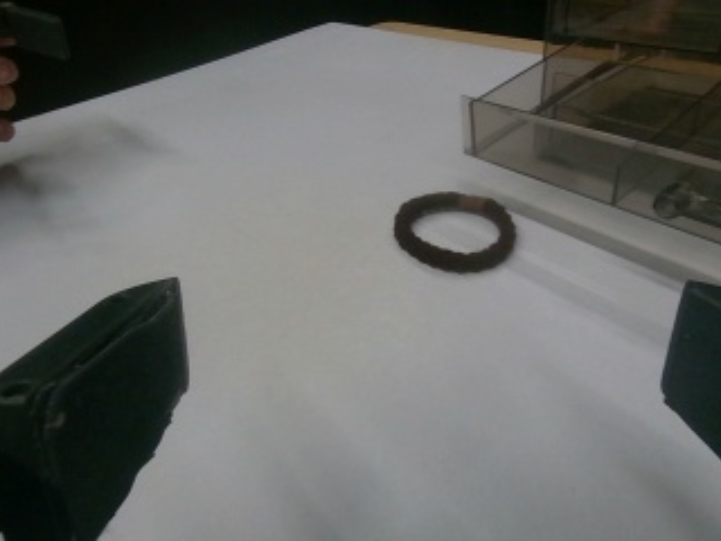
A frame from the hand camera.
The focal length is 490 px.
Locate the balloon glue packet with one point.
not in this picture
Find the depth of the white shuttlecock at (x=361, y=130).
can't see any white shuttlecock
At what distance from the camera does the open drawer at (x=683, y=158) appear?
161 millimetres
